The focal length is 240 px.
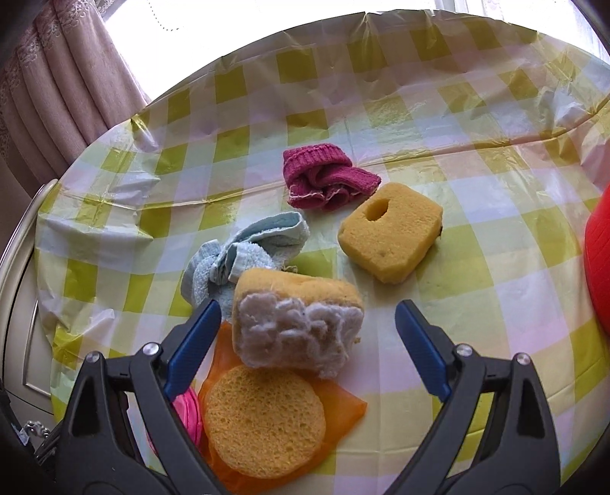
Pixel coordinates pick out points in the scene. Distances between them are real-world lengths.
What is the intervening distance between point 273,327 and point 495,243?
0.538 feet

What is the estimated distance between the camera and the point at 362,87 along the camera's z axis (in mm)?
282

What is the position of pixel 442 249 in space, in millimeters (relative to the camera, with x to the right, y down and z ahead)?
(97, 9, 151)

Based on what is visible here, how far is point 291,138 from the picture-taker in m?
0.295

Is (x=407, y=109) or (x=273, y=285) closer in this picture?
(x=273, y=285)

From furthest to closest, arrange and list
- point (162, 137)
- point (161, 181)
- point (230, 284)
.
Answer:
point (162, 137)
point (161, 181)
point (230, 284)

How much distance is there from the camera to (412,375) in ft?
0.355

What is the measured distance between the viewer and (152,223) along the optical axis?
281 millimetres

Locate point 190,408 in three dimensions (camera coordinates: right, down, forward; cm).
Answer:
(-7.7, 11.2, 10.8)

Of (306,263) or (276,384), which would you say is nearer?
(276,384)

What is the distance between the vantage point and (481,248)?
0.454 feet

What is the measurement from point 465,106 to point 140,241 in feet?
1.564

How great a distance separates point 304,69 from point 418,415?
401mm

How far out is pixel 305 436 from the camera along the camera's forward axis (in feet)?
0.294

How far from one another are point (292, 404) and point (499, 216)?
20.4 cm

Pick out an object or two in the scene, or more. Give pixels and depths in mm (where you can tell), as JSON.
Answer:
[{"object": "knitted cloth", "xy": [328, 177], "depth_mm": 201}, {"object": "orange mesh", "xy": [343, 406]}, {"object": "towel", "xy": [244, 255], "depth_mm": 129}, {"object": "round sponge", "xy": [265, 421], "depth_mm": 100}]

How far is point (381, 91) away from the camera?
0.276 meters

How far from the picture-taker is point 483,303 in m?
0.116
